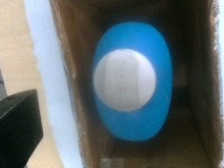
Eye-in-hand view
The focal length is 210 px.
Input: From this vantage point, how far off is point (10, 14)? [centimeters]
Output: The camera is 35.1 cm from point (10, 14).
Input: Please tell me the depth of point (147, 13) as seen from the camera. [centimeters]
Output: It's 28.3 cm away.
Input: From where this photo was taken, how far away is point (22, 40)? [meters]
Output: Around 0.352 m.
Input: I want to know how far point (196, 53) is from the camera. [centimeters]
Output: The depth is 17.4 cm.
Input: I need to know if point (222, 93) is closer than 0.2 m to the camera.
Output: No.
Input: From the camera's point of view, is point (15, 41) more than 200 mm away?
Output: Yes.
